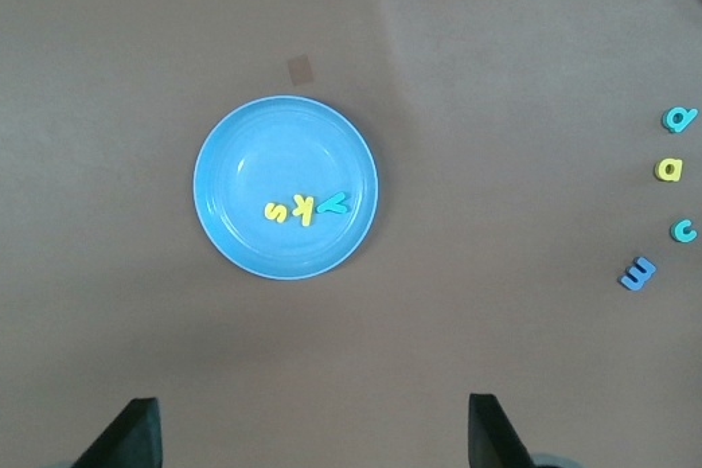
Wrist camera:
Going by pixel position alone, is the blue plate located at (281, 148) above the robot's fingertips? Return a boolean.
True.
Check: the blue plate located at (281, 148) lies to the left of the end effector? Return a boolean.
true
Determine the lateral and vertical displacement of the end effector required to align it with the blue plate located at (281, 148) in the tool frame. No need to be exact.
To line the gripper up with the blue plate located at (281, 148) in its own frame, it should move 3 in to the left and 4 in up.
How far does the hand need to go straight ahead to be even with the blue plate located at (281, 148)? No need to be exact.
The approach-axis offset between the TCP and the blue plate located at (281, 148) is 17 in.
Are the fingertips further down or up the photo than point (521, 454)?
The fingertips are further up in the photo.
